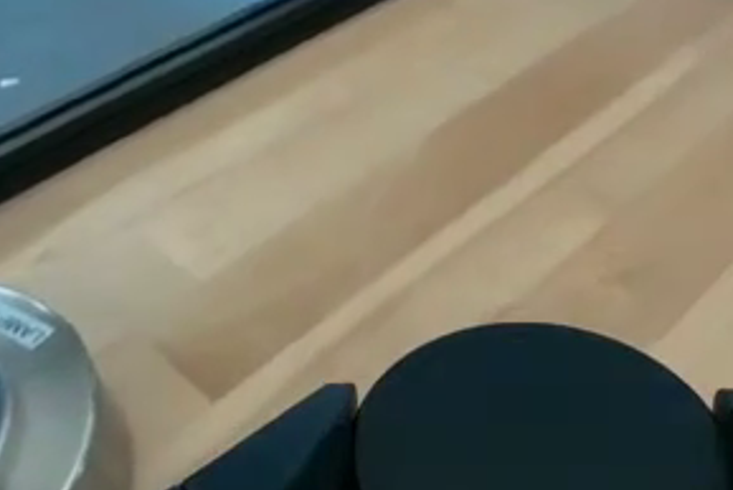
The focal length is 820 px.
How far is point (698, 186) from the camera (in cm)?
34.1
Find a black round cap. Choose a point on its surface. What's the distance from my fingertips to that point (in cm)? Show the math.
Where the fingertips would meet: at (530, 424), depth: about 11.0 cm
Black round cap: at (538, 473), depth: about 9.5 cm
Forward = object depth - fingertip depth = 9.5 - 11.0 = -1.5 cm
Right of the fingertips: about 0.0 cm
Down from the fingertips: about 0.3 cm
Straight-line distance = sqrt(forward^2 + right^2 + down^2) = sqrt((-1.5)^2 + 0.0^2 + 0.3^2) = 1.5 cm
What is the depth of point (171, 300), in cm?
30.0
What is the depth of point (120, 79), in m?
0.365
